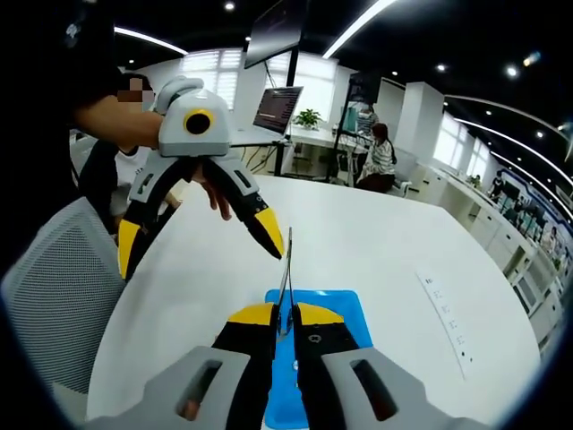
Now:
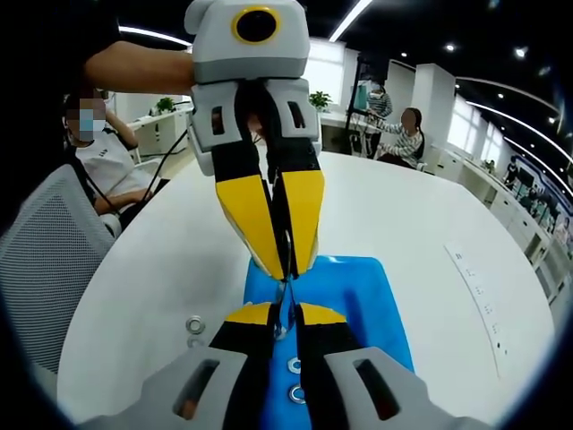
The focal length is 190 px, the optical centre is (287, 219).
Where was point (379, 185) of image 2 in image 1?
[361, 217]
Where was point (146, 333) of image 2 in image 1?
[179, 350]
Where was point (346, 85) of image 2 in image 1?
[337, 103]
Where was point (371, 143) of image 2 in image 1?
[357, 163]
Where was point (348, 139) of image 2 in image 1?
[336, 158]
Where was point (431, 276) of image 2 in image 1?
[399, 300]
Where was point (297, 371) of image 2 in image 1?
[297, 369]
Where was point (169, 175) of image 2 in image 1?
hidden
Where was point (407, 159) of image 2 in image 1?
[393, 177]
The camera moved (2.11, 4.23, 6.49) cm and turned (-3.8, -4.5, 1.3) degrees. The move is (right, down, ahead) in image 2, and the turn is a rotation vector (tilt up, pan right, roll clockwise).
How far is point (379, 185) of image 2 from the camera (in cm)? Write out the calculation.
Match in image 1: (361, 217)
Lens distortion: too large to triangulate
Estimated depth ≈ 44.5 cm
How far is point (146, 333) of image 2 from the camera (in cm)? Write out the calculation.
Match in image 1: (179, 350)
Lens distortion: too large to triangulate
Estimated depth ≈ 12.2 cm
